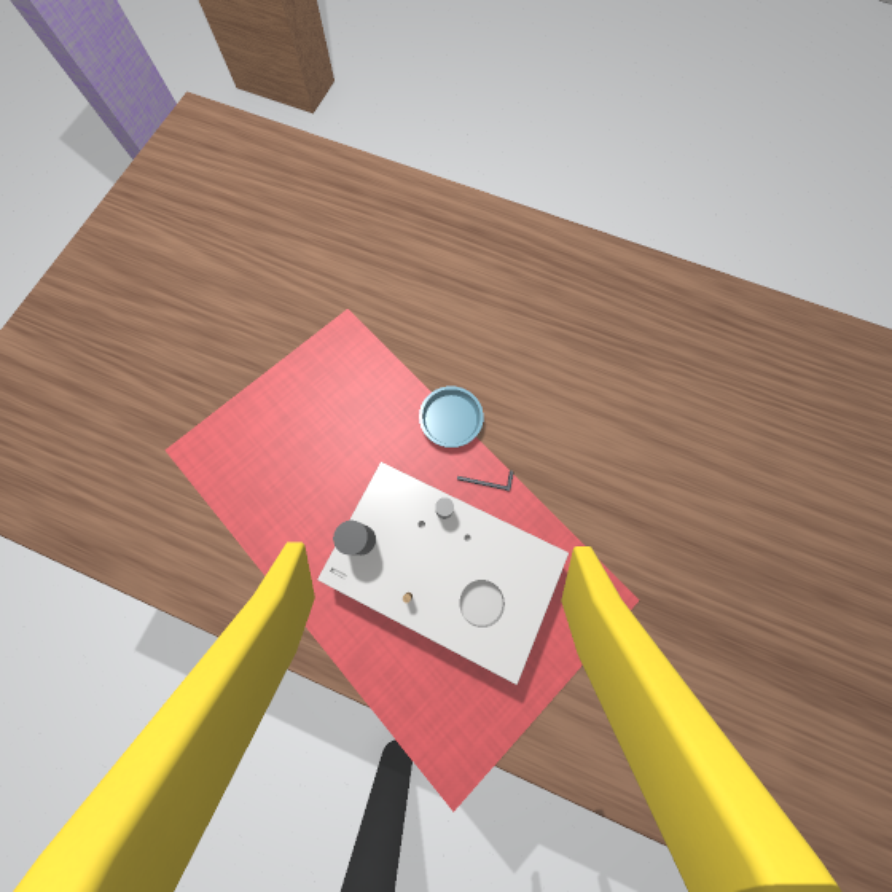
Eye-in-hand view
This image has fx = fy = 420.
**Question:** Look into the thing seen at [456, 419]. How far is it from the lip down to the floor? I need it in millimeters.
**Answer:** 11

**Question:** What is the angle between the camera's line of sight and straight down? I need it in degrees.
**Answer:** 15

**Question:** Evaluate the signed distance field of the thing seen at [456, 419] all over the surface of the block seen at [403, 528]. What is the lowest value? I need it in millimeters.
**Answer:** 52

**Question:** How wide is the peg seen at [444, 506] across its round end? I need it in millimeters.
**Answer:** 17

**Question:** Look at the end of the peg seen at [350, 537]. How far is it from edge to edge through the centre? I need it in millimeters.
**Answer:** 29

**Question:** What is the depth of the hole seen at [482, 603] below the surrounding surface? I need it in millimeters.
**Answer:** 14

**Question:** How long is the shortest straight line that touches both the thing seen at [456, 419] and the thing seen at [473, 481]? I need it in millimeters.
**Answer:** 32

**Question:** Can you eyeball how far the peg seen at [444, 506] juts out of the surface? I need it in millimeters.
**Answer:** 29

